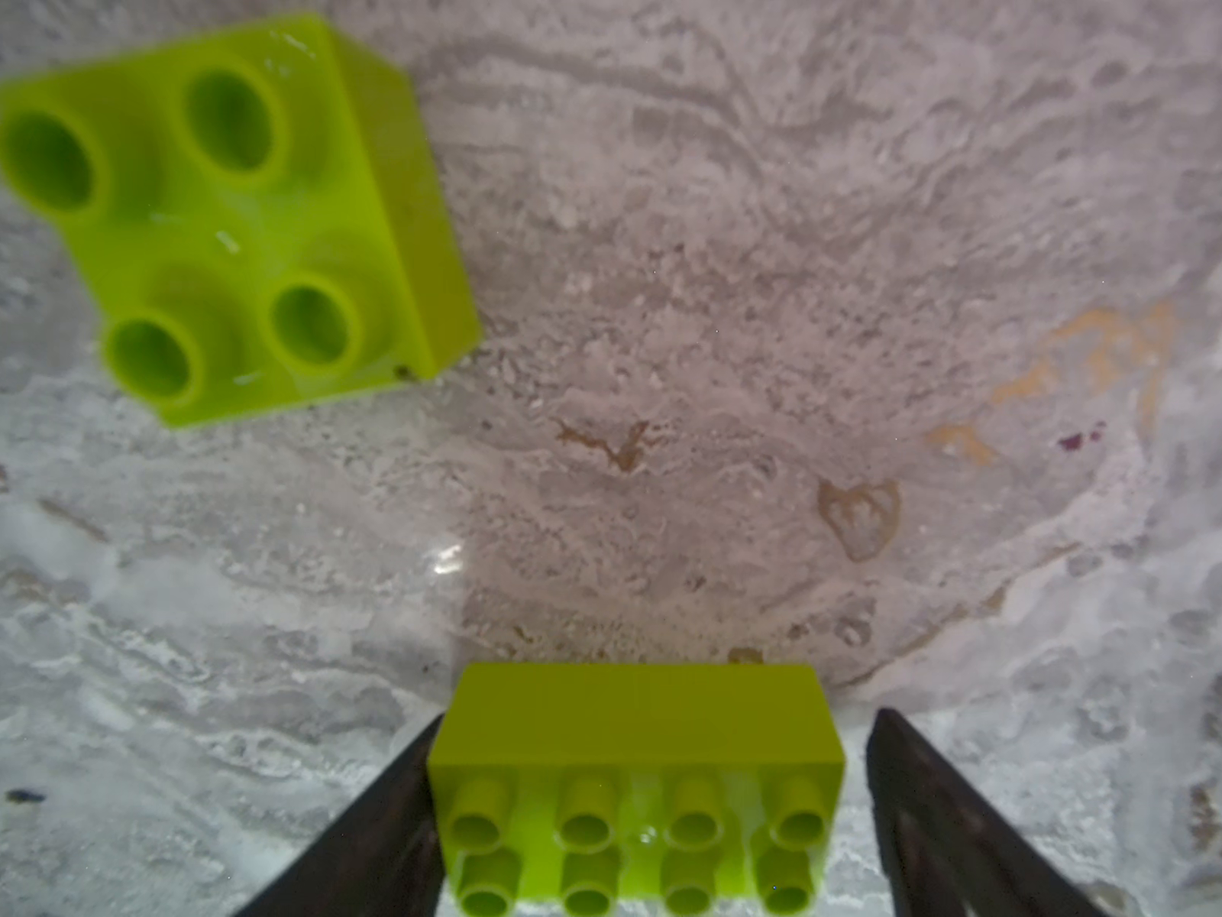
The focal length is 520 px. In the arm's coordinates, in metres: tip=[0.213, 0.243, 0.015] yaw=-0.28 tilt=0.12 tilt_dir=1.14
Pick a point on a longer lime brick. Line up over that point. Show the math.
Longer lime brick: at (639, 763)
Spot straight below the gripper: (662, 742)
Error right in the picture ≈ -0.004 m
Error up in the picture ≈ 0.011 m, ignoring height (the point only appears below the landing spot because of the viewpoint)
Picture right, in the arm's axes = (cos(yaw), sin(yaw)) = (cos(-0.28), sin(-0.28)) = (0.961, -0.276)
Picture up, in the arm's axes = (-sin(yaw), cos(yaw)) = (0.276, 0.961)
Move = error right · picture right + error up · picture up = -0.004 · (0.961, -0.276) + 0.011 · (0.276, 0.961) = (-0.001, 0.012) m
Target = tip + move = (0.213, 0.243) + (-0.001, 0.012) = (0.212, 0.255) m
Distance to move = √((-0.001)² + 0.012²) = 0.012 m
Lined up before moving (within 0.02 m)? 0.012 < 0.02, so yes
